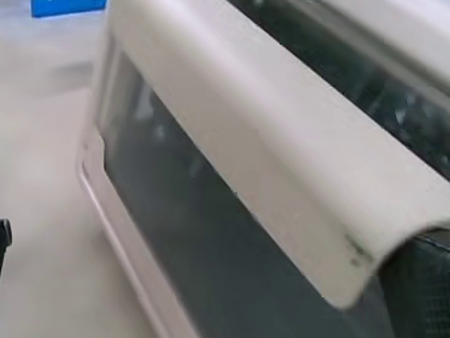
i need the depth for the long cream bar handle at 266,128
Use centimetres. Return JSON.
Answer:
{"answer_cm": 10.9}
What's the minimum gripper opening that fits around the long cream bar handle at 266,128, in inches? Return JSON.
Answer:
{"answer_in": 1.3}
